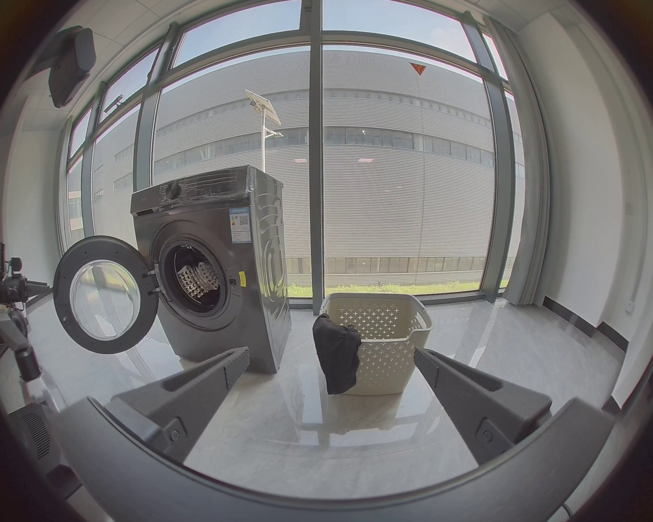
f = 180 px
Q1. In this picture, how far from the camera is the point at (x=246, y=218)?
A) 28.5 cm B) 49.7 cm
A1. B

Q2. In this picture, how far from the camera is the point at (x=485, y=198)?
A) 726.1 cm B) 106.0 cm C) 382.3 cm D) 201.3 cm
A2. B

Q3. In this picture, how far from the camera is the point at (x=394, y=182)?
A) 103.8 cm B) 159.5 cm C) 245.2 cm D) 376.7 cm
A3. A

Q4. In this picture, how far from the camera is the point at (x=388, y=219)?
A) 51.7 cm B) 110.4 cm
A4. B

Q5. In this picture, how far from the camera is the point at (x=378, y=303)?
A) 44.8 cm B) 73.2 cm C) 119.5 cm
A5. B

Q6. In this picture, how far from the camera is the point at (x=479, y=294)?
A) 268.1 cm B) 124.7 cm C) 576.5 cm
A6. B

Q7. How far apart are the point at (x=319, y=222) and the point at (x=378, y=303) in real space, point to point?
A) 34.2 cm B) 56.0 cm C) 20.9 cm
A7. B

